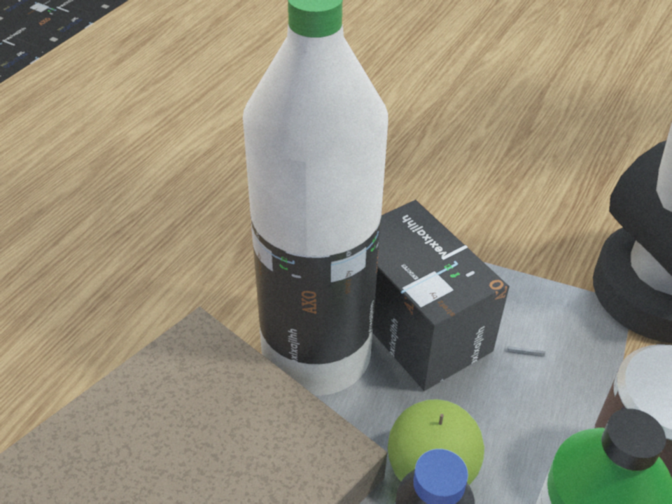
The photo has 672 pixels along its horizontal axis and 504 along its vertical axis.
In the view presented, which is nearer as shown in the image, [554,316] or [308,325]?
[308,325]

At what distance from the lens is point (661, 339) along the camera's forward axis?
678mm

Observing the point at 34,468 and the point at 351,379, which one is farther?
the point at 351,379

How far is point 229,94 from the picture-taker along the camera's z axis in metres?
0.918

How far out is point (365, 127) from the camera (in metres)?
0.482

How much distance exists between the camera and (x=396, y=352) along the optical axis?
0.661 m

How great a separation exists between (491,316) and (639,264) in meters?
0.145

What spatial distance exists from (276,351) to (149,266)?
6.99 inches

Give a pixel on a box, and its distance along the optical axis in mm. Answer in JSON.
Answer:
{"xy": [433, 297], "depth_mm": 608}

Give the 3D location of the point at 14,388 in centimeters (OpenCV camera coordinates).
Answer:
(-24.8, 10.5, 64.4)

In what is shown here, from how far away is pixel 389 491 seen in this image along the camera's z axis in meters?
0.587

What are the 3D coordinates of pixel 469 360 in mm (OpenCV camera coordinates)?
(105, 85, 658)

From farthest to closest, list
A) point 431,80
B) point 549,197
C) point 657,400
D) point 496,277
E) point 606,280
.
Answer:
point 431,80 → point 549,197 → point 606,280 → point 496,277 → point 657,400

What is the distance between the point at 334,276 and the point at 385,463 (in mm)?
138

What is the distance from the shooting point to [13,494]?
1.780 feet

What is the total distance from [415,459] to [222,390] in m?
0.148

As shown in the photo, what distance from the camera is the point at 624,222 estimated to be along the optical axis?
672mm

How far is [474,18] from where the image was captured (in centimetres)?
103.7
